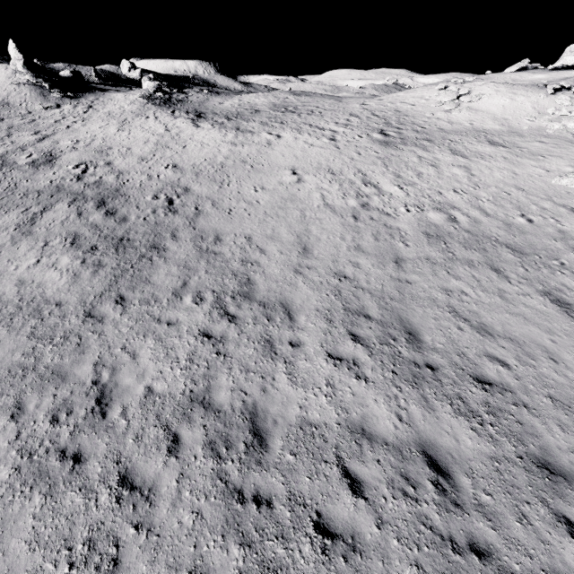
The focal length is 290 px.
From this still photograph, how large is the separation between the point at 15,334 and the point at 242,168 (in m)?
15.4

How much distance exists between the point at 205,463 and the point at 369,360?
5.12 m

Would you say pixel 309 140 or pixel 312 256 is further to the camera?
pixel 309 140

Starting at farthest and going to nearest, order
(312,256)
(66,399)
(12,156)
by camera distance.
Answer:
1. (12,156)
2. (312,256)
3. (66,399)

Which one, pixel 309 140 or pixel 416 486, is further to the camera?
pixel 309 140

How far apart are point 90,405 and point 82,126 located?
97.3 ft

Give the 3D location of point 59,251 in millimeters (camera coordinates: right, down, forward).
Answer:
(-9642, -1502, 12172)

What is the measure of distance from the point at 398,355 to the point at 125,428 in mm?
7640

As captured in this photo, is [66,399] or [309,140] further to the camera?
[309,140]

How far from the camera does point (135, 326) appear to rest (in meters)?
9.34

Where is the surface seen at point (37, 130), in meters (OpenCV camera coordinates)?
(-21.80, -13.66, 25.05)

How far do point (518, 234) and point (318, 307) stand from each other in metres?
11.5

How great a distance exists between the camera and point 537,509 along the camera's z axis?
577cm

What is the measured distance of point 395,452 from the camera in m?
6.61

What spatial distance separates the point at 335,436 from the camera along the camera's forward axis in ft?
22.5

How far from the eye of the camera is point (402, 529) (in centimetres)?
548

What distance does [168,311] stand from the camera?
32.3 feet

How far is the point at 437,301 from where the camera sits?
10.8 m

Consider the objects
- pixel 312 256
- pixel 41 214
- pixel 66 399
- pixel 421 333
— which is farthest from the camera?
pixel 41 214

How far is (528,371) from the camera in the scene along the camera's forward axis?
330 inches

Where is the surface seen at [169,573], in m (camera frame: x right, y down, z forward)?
(-2.02, 4.95, 4.95)

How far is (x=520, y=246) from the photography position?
13523 millimetres

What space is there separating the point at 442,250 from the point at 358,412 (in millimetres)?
9376
